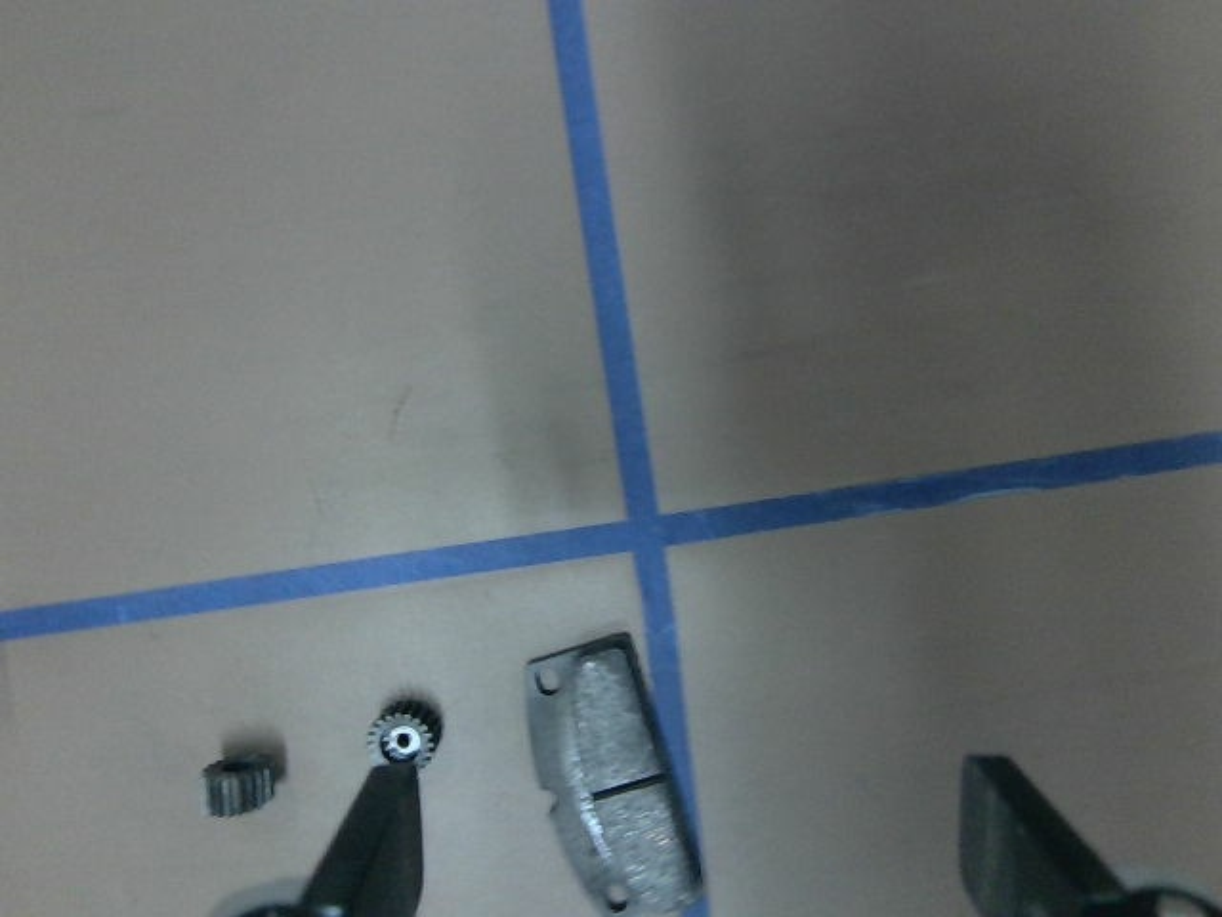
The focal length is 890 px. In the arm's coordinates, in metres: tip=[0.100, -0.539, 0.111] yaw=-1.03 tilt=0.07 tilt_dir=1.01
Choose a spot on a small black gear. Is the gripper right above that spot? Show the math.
Small black gear: at (239, 784)
Where the gripper would land: (671, 623)
Offset right in the picture ≈ -0.134 m
Offset up in the picture ≈ -0.044 m
Picture right, in the arm's axes = (cos(yaw), sin(yaw)) = (cos(-1.03), sin(-1.03)) = (0.515, -0.857)
Picture up, in the arm's axes = (-sin(yaw), cos(yaw)) = (0.857, 0.515)
Move = offset right × picture right + offset up × picture up = -0.134 × (0.515, -0.857) + (-0.044) × (0.857, 0.515) = (-0.107, 0.092) m
New position = tip + move = (0.100, -0.539) + (-0.107, 0.092) = (-0.007, -0.447) m
Length of the move = √((-0.107)² + 0.092²) = 0.141 m
Lined up (within 0.02 m)? 0.141 ≥ 0.02, so no
